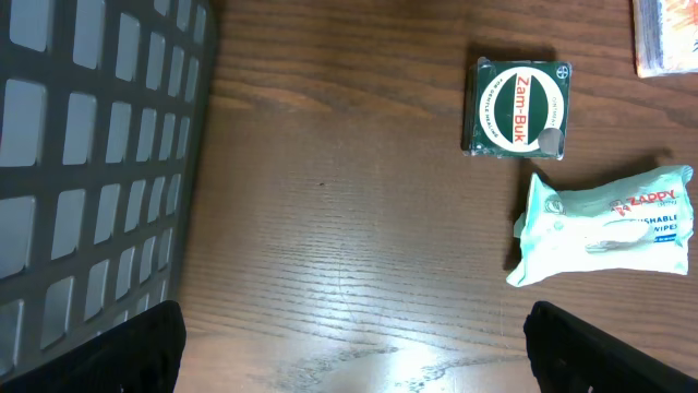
Operator: How wide does the hand have to open to take the green Zam-Buk tin located at (517, 94)? Give it in cm. Just the number.
Robot: 6.5
Operator: Tell me how far into the scene the green Zam-Buk tin located at (517, 94) sits, measured from the camera. Give it in cm. Just the number.
Robot: 23.1
Operator: Please compute the straight-line distance between the green Zam-Buk tin located at (517, 94) and the wipes pack located at (616, 225). Give it in cm. Just the number.
Robot: 10.5
